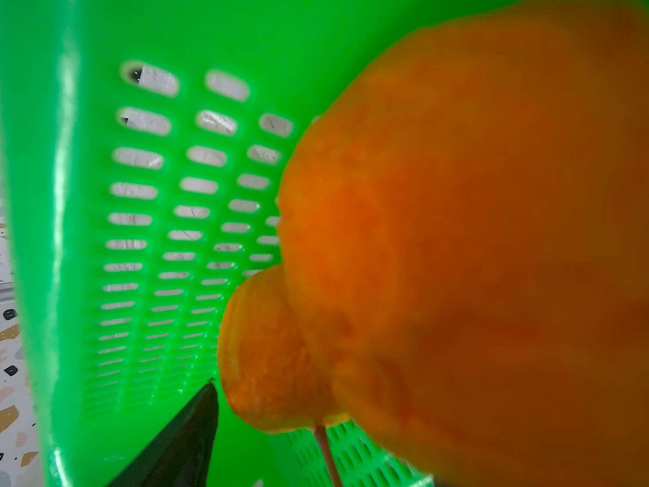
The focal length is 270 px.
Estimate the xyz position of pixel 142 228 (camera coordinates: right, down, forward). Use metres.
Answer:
(-0.046, -0.004, 0.068)

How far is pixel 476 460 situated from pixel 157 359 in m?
0.109

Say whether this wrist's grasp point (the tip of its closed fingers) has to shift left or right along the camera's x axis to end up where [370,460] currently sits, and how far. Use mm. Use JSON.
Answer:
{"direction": "right", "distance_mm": 21}

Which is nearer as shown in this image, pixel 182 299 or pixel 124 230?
pixel 124 230

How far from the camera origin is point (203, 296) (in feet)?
0.306

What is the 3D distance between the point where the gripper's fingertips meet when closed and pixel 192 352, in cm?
5.6

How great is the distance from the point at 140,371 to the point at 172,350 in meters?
0.016

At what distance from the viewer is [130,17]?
4.2cm

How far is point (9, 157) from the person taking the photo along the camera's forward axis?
4.9 cm

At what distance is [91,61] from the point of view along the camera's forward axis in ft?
0.143

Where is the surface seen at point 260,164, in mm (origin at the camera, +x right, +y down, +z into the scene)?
(-16, -19, 69)

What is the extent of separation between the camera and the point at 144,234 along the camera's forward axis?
7.0 cm

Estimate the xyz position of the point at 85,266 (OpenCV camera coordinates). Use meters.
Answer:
(-0.060, 0.005, 0.067)

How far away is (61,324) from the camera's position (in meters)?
0.076

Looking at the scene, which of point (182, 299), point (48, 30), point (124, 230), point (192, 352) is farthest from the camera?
point (192, 352)

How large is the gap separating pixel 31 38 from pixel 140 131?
18mm

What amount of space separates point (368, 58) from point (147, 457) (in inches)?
3.81

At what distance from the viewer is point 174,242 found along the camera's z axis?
0.245 feet

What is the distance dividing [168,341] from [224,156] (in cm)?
7.4

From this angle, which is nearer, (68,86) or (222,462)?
(68,86)

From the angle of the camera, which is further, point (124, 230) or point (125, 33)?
point (124, 230)

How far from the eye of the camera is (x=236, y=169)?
0.068 metres

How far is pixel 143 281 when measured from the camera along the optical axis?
0.079 m

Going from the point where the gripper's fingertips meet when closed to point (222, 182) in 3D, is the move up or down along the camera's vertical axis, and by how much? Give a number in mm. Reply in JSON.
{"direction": "up", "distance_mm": 64}

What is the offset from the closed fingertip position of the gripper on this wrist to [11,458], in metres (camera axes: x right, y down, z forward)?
(-0.625, 0.353, 0.444)

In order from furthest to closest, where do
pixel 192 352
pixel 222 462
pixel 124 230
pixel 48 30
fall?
pixel 222 462 → pixel 192 352 → pixel 124 230 → pixel 48 30
